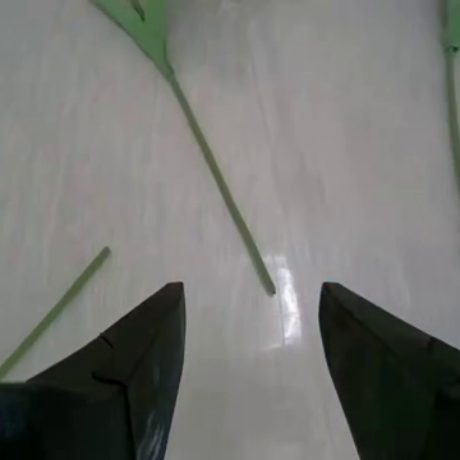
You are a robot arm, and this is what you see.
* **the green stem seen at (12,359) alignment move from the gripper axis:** left 12.8 cm, down 9.6 cm
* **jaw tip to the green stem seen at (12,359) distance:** 18.9 cm
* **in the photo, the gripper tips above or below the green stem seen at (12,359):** above
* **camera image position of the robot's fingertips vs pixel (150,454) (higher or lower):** higher
